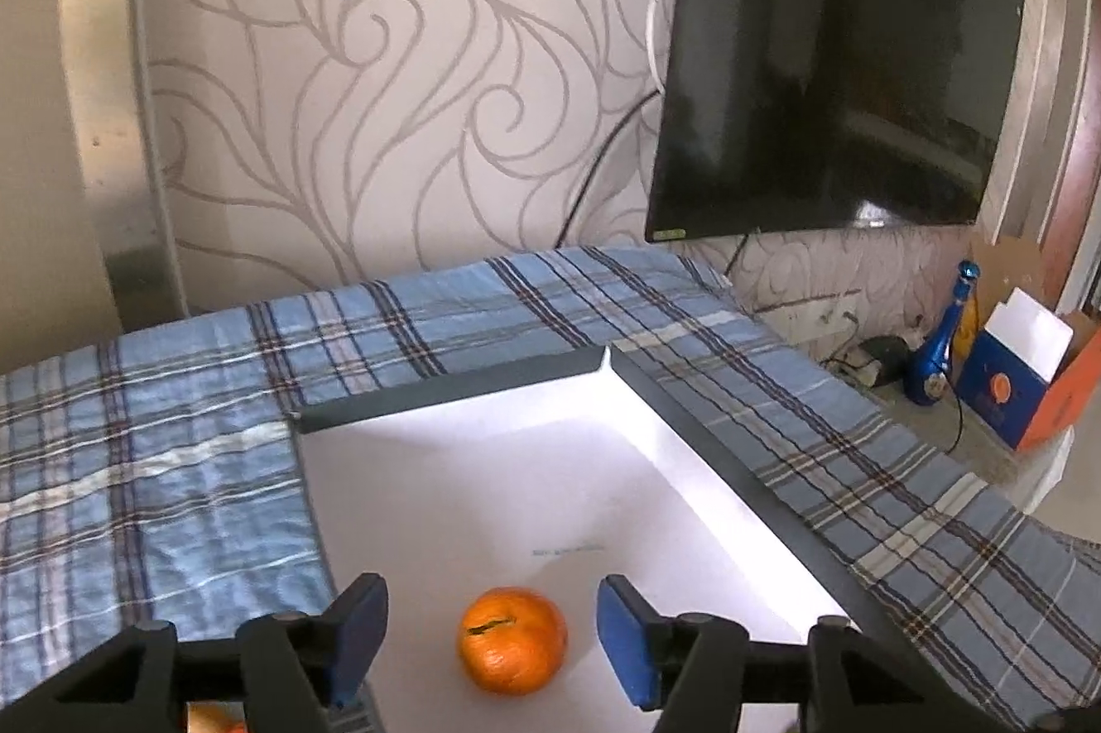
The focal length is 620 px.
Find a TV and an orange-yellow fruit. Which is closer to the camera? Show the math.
TV: pixel (842, 64), depth ≈ 54.7 cm
Orange-yellow fruit: pixel (511, 632), depth ≈ 19.7 cm
Depths: 19.7 < 54.7
Closer to the camera: orange-yellow fruit
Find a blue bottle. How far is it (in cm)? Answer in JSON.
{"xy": [930, 366], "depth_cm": 98.3}
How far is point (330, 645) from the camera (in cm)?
10.1
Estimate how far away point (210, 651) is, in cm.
8.8
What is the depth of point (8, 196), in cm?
32.5
